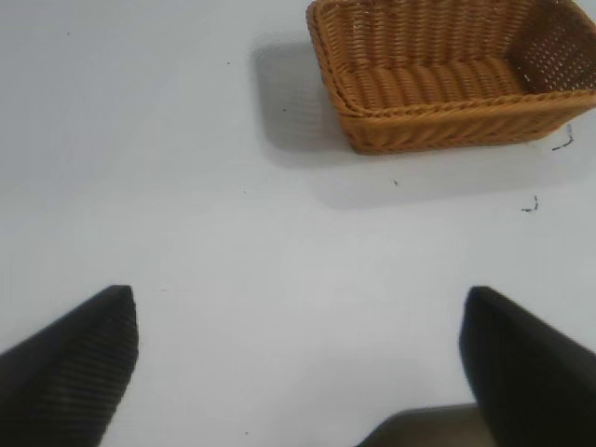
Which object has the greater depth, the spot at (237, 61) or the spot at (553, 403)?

the spot at (237, 61)

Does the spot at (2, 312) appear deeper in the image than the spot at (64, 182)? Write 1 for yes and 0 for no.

0

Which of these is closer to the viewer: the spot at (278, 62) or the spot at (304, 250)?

the spot at (304, 250)

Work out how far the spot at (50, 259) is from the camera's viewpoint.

375 mm

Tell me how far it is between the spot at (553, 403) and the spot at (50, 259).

376 mm

